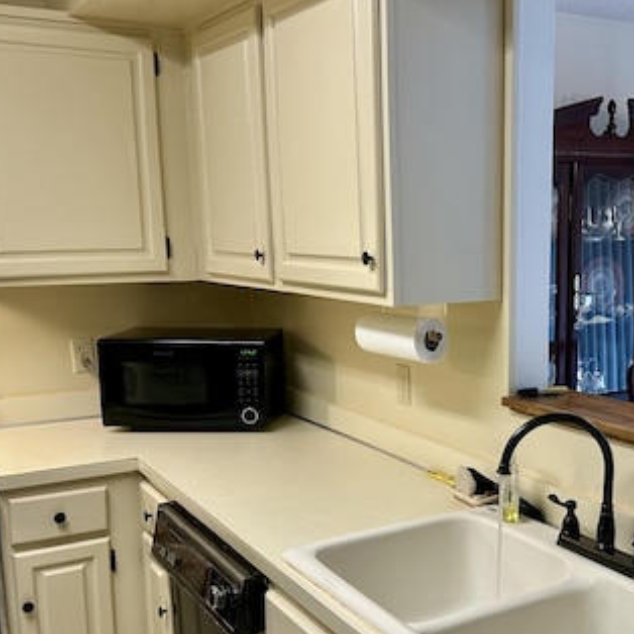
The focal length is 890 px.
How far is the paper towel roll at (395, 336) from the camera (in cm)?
200.8
